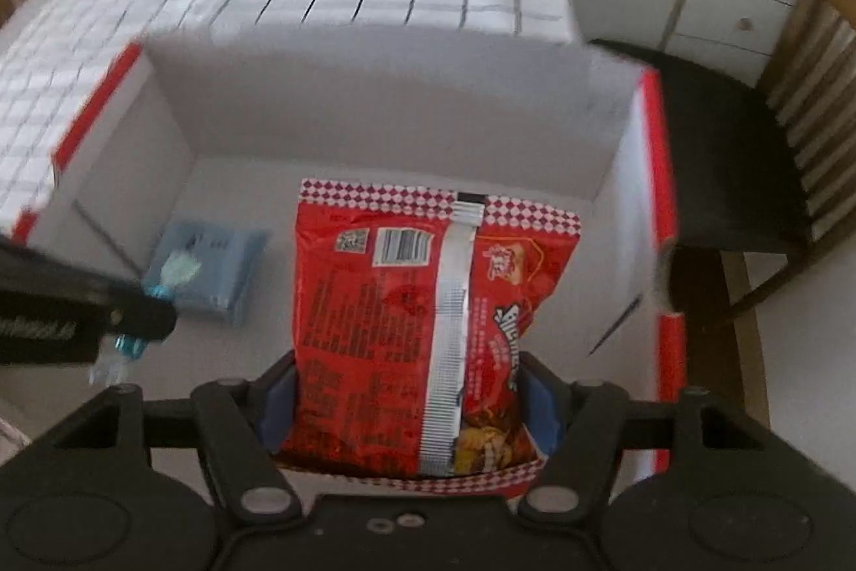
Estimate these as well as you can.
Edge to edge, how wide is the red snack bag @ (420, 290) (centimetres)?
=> Roughly 6.3 cm
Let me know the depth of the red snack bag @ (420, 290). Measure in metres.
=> Roughly 0.134 m
